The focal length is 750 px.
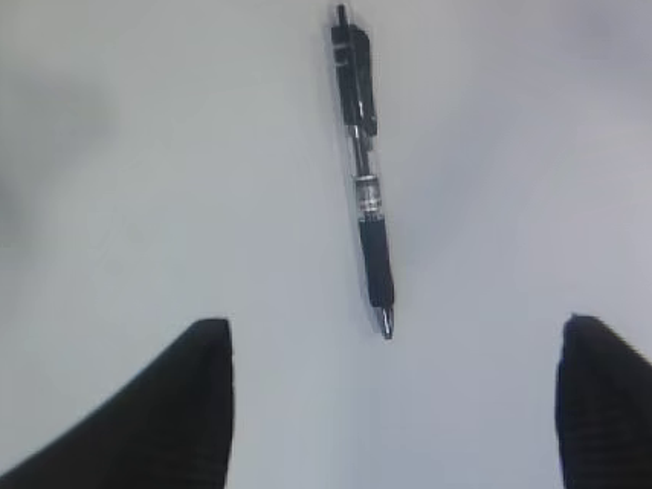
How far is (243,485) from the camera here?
0.347 metres

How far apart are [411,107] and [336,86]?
3.5 centimetres

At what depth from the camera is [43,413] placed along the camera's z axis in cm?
33.8

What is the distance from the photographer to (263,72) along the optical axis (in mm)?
323

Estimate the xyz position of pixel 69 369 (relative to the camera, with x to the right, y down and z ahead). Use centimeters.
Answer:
(-10.8, 5.2, 33.6)

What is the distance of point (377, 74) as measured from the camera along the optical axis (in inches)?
12.81

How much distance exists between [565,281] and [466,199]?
6.1 centimetres

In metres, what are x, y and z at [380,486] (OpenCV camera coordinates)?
(0.025, 0.109, 0.352)

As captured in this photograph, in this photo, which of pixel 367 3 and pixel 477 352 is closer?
pixel 367 3

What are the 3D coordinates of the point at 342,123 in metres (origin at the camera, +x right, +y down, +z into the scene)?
(0.007, -0.053, 0.327)

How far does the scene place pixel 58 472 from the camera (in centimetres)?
8.0

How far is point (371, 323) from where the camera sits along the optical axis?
340mm

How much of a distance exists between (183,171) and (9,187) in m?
0.070

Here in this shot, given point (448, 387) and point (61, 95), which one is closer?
point (61, 95)

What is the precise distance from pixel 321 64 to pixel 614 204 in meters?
0.149

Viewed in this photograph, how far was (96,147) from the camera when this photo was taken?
0.323 m

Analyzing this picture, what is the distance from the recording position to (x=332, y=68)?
324 mm

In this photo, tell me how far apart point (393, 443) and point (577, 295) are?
108 mm

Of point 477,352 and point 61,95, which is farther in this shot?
point 477,352

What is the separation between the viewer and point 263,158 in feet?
1.075

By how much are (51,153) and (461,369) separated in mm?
202
